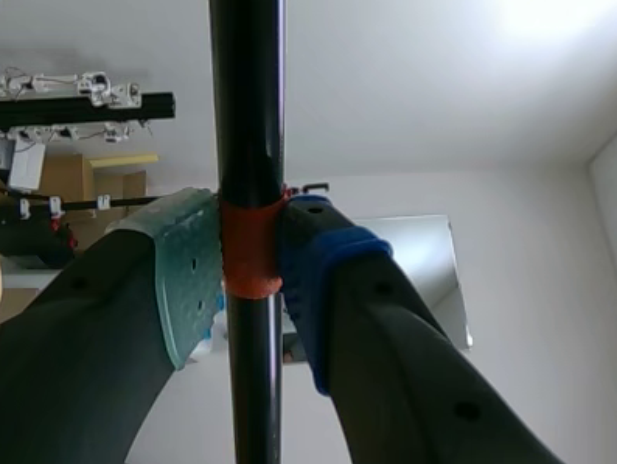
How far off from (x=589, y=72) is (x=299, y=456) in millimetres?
1771

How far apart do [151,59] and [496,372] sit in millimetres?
1766

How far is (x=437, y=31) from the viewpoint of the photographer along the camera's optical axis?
1878 millimetres

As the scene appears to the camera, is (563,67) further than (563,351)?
No

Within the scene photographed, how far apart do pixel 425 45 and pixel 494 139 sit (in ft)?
2.42

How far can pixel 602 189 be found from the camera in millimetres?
2669

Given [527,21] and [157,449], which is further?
[157,449]

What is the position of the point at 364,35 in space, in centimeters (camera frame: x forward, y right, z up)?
(187.1, 17.4, 61.5)

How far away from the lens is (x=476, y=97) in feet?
7.28

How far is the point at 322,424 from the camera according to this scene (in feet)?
7.90

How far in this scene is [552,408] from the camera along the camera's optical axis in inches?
95.28

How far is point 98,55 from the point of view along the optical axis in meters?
1.89

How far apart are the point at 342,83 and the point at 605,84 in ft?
3.18

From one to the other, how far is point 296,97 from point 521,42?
2.561ft

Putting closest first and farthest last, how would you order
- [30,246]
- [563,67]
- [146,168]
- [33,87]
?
[33,87] → [563,67] → [30,246] → [146,168]

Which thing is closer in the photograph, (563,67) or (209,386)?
(563,67)

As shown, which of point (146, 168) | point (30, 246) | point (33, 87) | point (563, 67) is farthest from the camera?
point (146, 168)

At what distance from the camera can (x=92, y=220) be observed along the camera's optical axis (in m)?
2.38

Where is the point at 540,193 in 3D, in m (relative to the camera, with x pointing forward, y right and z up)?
(2.721, 1.038, 0.172)

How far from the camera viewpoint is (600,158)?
2.66 m

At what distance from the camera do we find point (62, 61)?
1.90 metres

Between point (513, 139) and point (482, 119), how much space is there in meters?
0.24

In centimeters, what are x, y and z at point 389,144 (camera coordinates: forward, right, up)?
(251.0, 33.4, 36.5)
